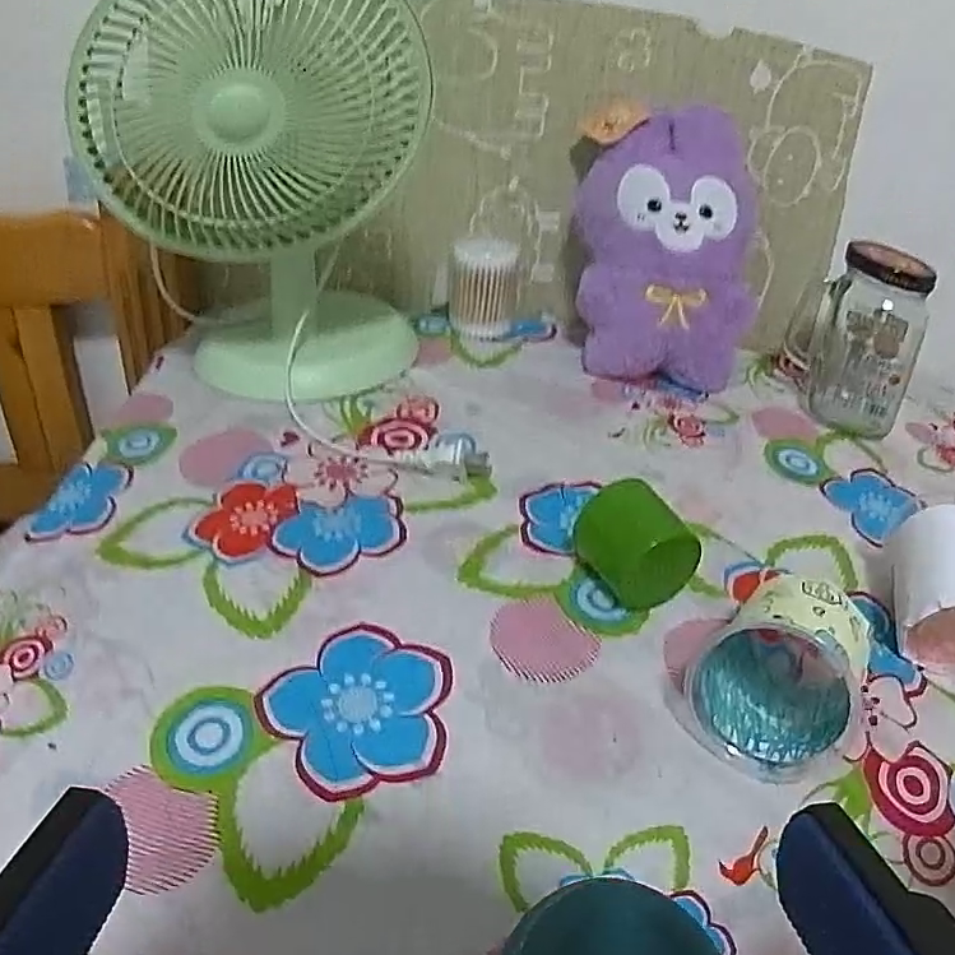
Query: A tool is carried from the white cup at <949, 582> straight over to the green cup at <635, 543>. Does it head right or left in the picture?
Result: Left
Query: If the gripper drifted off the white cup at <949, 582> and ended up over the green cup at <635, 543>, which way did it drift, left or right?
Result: Left
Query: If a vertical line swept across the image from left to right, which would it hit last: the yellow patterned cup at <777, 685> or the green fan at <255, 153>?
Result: The yellow patterned cup
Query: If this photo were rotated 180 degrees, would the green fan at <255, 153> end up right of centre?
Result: Yes
